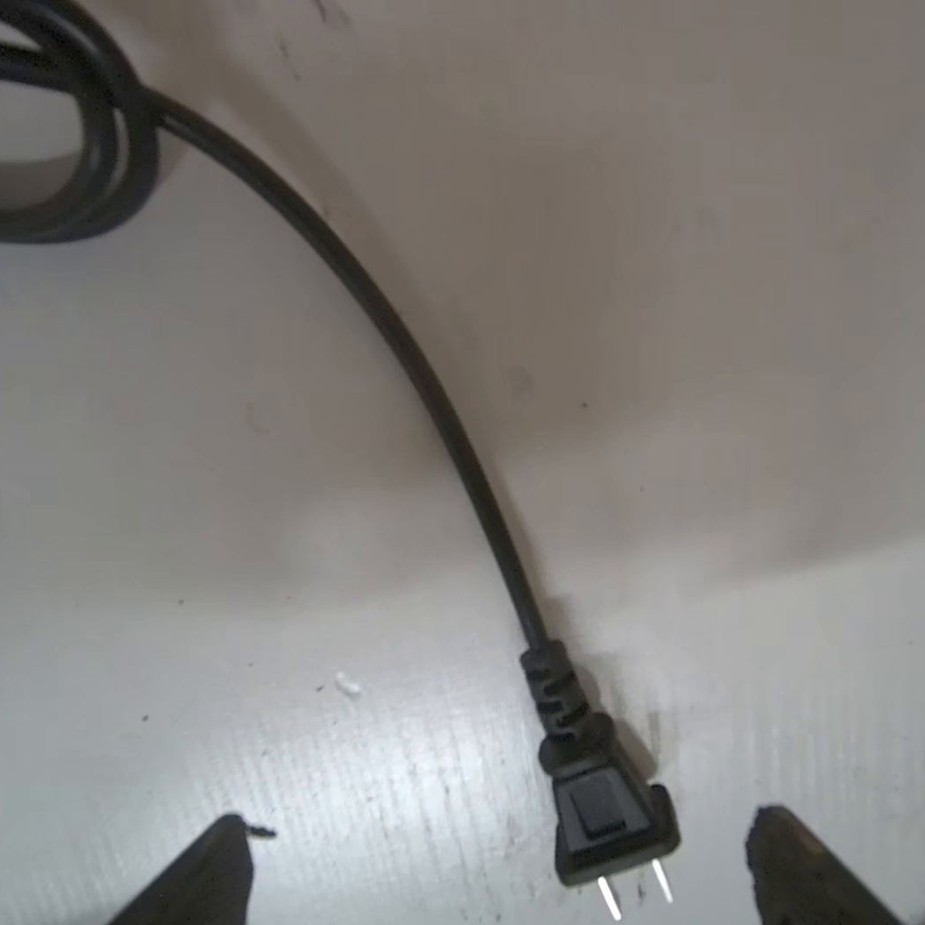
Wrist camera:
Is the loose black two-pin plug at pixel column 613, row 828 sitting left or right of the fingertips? right
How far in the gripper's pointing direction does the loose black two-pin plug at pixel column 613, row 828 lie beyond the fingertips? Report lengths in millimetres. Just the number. 25
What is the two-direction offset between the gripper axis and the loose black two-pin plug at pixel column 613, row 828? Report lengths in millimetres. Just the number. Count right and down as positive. 26, 28
